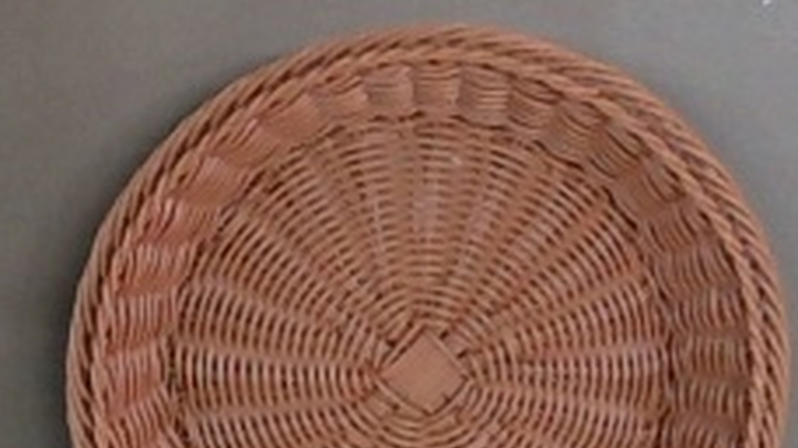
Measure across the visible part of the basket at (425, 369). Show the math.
True size ≈ 29.2 cm
Opposite edges: (68, 372), (785, 372)
Size in pixels = 785 − 68 = 717 px
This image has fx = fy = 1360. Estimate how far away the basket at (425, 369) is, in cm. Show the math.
Depth = focal length × true size ÷ size in pixels = 1360 × 29.2 ÷ 717 = 55.4 cm
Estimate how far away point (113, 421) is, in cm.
56.6
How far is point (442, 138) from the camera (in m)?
0.572
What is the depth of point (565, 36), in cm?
58.0
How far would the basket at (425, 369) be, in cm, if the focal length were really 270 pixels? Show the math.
Depth = focal length × true size ÷ size in pixels = 270 × 29.2 ÷ 717 = 11.0 cm
